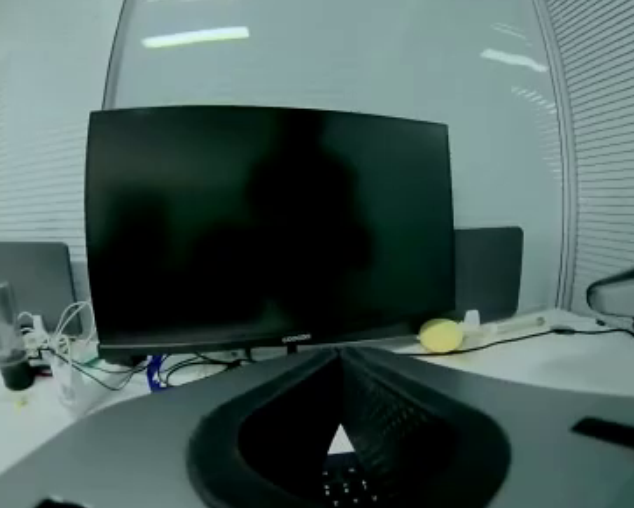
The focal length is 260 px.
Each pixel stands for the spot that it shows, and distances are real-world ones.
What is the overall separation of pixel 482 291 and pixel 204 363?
2.043 ft

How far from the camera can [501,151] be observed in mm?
568

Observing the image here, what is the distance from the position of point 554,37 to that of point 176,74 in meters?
1.14

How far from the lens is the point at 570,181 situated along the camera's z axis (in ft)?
1.86

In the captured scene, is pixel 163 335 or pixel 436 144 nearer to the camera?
pixel 163 335

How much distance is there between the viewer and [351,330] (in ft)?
1.43

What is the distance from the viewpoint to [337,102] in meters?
0.54

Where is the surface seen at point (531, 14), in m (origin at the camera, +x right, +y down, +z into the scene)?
(0.695, -0.766, 0.486)

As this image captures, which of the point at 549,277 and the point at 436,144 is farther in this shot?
the point at 549,277

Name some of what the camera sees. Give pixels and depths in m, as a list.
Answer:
- monitor [267,228]: 0.385 m

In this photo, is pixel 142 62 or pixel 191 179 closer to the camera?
pixel 191 179

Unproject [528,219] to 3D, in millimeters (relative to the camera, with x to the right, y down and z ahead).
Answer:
(587, -81, 603)

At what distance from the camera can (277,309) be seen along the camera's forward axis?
1.322 feet

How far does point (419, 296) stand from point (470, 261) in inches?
7.88

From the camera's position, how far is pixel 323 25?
0.50 m

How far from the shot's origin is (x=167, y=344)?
37.0cm

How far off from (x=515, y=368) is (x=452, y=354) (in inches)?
5.11

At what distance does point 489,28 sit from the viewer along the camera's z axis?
1.640 ft
